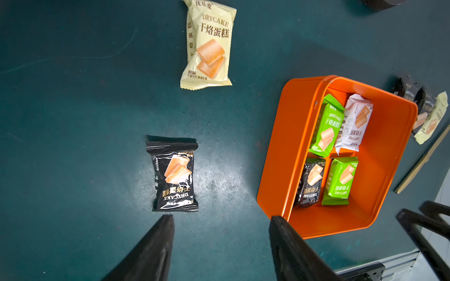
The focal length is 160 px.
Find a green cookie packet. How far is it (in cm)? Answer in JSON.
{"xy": [328, 123], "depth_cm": 22.0}
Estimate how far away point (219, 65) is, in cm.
15.3
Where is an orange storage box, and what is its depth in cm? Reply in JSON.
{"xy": [317, 220], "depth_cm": 23.3}
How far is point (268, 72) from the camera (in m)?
0.190
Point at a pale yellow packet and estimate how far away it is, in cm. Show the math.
Position in the image: (210, 20)
Opposite edges: (186, 44), (230, 46)
Apparent span = √((230 - 186)² + (46 - 44)²) = 44 px
Real span ≈ 4.2 cm
Depth = focal length × real span / apparent span = 160 × 4.2 / 44 = 15.3 cm
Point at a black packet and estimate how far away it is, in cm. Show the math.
Position in the image: (308, 191)
Opposite edges: (305, 207), (315, 158)
Apparent span = √((315 - 305)² + (207 - 158)²) = 50 px
Real span ≈ 7.3 cm
Depth = focal length × real span / apparent span = 160 × 7.3 / 50 = 23.4 cm
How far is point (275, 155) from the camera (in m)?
0.201
